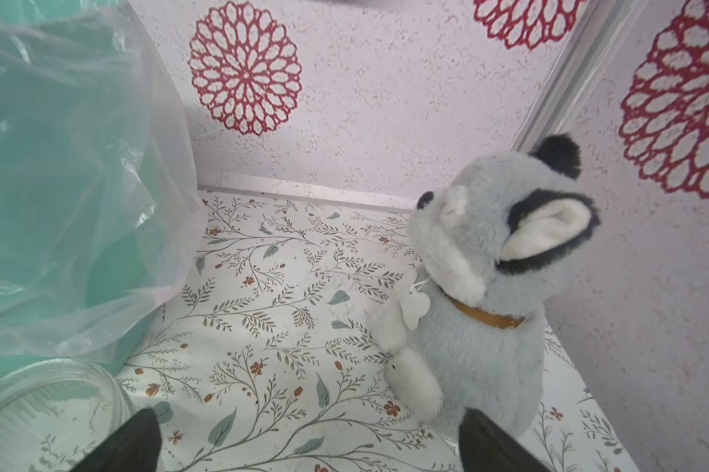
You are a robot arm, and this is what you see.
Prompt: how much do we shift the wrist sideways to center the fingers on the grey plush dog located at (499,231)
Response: 11.7 centimetres right, approximately.

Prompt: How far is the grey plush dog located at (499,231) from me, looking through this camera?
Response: Close to 19.3 centimetres.

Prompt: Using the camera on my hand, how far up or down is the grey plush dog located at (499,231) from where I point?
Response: That's 1.3 centimetres up, gripper frame.

